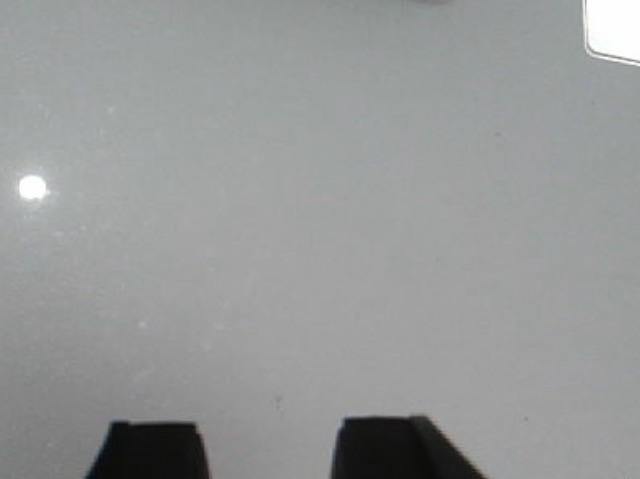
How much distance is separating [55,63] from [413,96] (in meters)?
0.185

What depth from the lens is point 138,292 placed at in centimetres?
34.7

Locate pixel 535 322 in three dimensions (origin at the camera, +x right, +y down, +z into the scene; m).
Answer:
(0.098, 0.038, 0.376)

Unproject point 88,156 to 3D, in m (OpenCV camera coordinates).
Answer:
(-0.111, -0.040, 0.376)

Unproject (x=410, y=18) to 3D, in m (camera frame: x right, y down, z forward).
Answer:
(0.050, -0.123, 0.455)

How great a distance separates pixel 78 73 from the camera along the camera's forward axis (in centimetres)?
39.8

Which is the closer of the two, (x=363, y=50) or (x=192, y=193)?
(x=192, y=193)

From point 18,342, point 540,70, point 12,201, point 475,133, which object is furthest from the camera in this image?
point 540,70

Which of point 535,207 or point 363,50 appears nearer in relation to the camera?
point 535,207

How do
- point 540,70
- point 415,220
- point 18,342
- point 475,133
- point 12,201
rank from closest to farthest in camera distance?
point 18,342 < point 12,201 < point 415,220 < point 475,133 < point 540,70

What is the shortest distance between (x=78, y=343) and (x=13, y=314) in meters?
0.031

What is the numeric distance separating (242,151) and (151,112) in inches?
1.96

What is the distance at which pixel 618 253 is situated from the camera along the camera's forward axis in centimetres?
40.3

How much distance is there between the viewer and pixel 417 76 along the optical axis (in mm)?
435

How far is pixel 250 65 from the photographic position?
41.9cm

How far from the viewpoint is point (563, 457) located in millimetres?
347

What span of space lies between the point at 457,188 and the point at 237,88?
0.123 m

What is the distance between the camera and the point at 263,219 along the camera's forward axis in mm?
376

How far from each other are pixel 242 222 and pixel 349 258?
53 mm

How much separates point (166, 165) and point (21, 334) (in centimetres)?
10.6

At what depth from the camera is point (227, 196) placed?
0.379 metres

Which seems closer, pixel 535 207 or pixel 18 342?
pixel 18 342

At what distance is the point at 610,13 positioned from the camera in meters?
0.483
